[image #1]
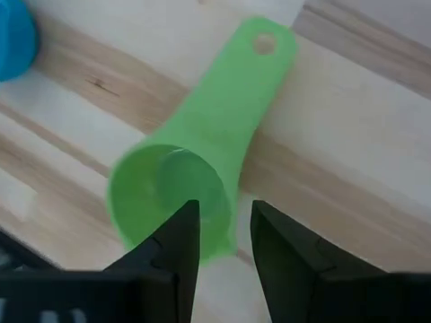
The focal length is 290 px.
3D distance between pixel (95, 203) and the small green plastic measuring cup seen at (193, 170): 10 cm
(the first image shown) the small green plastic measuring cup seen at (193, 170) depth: 17 cm
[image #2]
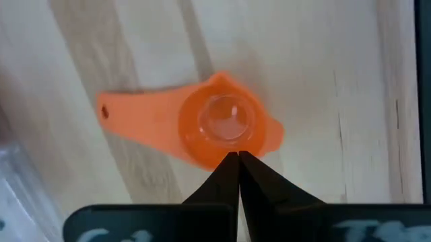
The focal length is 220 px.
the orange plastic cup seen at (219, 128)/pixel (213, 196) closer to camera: Pixel (213, 196)
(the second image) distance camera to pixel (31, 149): 19 cm
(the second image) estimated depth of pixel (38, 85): 17 cm
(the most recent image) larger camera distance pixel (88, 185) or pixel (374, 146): Pixel (88, 185)
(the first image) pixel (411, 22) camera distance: 14 cm
